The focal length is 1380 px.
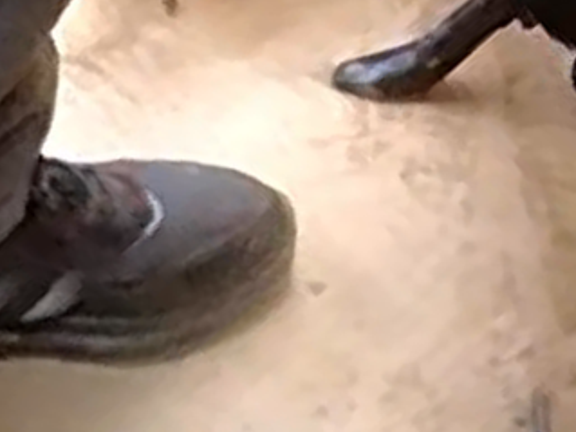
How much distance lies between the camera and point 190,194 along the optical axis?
2.132 feet

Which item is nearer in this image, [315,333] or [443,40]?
[315,333]

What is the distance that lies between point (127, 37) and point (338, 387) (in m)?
0.279

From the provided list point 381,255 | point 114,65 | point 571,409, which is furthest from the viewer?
point 114,65

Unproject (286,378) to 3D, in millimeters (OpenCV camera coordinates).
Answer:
(-1, 76, 646)

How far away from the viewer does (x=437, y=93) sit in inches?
31.13

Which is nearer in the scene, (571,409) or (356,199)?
(571,409)

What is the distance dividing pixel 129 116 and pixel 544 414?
0.290 m

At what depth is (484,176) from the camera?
75.0cm

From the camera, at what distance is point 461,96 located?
79.0 centimetres

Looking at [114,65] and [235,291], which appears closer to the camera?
[235,291]

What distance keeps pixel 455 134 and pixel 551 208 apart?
6.9cm

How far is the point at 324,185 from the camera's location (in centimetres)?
74.3

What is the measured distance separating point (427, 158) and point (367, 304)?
11.0 cm

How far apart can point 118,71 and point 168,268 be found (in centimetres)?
19.7

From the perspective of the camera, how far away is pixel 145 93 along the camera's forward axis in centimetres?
78.9

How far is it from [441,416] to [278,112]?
0.221 meters

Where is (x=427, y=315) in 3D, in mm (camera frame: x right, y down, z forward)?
(69, 49, 680)

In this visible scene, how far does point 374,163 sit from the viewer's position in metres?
0.753

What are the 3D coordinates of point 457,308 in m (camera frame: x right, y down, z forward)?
(0.084, 0.046, 0.685)

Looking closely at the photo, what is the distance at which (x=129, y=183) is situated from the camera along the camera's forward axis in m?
0.643

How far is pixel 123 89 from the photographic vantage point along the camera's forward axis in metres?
0.788

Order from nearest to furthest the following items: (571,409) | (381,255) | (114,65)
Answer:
(571,409)
(381,255)
(114,65)
